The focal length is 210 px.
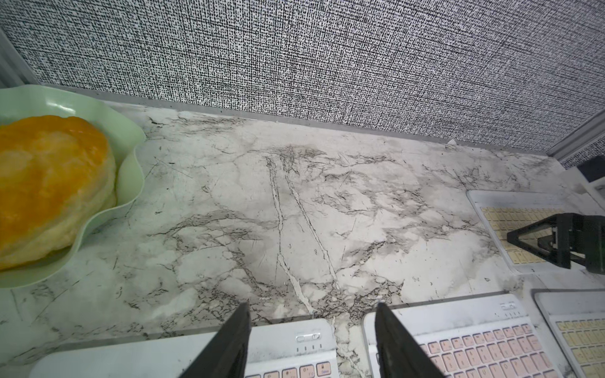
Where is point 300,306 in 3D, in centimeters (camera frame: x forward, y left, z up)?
(23.0, 1.0, -11.6)

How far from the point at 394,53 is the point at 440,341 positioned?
0.405 meters

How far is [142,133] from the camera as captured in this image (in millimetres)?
235

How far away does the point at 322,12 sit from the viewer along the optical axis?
0.314m

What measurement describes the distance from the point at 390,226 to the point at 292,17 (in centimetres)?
32.5

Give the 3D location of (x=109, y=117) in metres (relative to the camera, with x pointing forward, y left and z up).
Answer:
(0.235, 0.222, 0.078)

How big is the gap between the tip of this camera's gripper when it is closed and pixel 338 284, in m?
0.169

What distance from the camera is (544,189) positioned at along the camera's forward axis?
46.7 centimetres

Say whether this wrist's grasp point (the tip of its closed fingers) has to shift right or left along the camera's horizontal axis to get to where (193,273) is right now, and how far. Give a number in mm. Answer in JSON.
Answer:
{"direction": "left", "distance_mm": 122}

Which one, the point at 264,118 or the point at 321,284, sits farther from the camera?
the point at 264,118

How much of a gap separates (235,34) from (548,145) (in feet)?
2.682

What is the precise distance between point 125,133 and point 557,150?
3.098 ft

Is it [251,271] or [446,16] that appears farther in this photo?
[446,16]

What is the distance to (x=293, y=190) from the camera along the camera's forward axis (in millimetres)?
311

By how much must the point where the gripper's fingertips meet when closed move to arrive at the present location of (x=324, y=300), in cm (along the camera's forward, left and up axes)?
(14.4, -1.7, -6.4)

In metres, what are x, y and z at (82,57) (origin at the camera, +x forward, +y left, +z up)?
(0.322, 0.345, 0.192)

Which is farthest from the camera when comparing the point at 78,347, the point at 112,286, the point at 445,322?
the point at 445,322

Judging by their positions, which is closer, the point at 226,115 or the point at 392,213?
the point at 392,213

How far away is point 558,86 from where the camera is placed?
450mm

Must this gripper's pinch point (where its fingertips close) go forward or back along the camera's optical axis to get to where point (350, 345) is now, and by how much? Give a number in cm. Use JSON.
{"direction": "forward", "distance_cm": 12.7}

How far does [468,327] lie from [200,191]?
37.0 centimetres

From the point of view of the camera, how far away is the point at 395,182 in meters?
0.369

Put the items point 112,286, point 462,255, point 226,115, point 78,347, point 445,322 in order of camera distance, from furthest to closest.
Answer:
point 226,115 → point 462,255 → point 445,322 → point 112,286 → point 78,347

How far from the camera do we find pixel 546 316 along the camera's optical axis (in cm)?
29.1

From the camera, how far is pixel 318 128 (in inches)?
16.24

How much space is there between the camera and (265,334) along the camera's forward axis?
0.677 ft

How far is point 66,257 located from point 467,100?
64.1 cm
